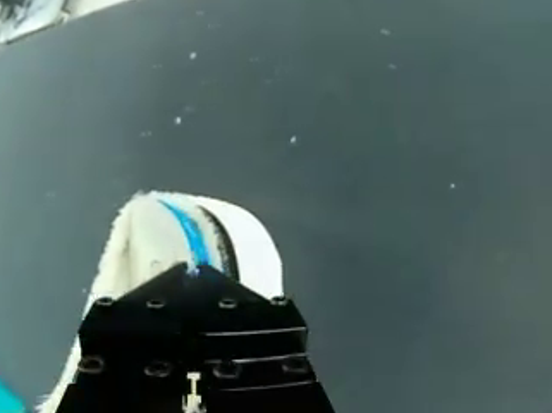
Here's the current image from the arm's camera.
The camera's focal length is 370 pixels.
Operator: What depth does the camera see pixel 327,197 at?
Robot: 176mm.
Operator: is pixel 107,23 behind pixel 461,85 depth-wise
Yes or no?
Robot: Yes.
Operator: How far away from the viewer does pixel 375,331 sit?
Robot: 163mm.
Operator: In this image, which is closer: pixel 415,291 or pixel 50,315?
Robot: Pixel 415,291.
